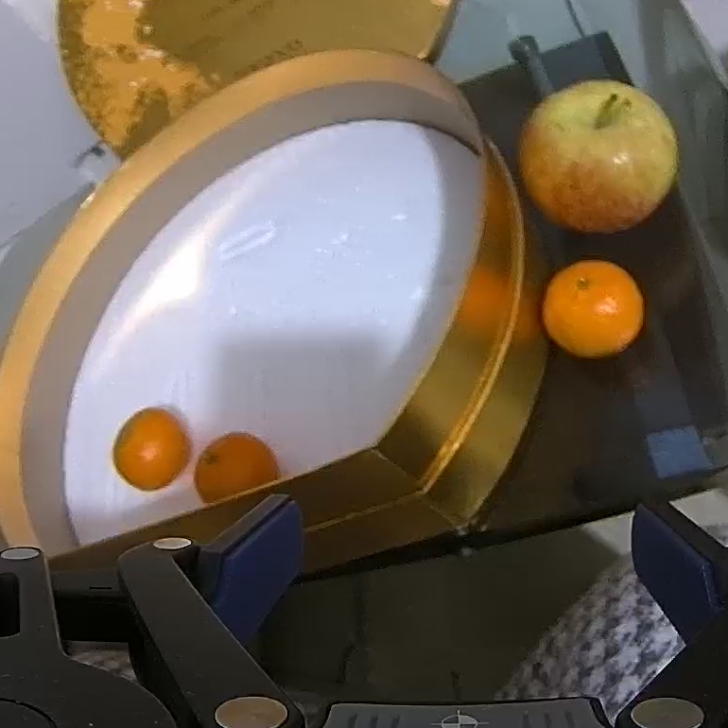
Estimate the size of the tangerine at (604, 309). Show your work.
Actual size ~ 4.8 cm
Edges: (541, 309), (645, 309)
Apparent size = 645 - 541 = 104 px
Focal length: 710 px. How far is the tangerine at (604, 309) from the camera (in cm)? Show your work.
Depth = focal length * actual size / apparent size = 710 * 4.8 / 104 = 32.8 cm
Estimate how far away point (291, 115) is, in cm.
47.5
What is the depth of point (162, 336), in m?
0.439
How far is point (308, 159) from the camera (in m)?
0.469
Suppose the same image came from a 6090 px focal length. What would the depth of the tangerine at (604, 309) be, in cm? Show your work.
Depth = focal length * actual size / apparent size = 6090 * 4.8 / 104 = 281.1 cm
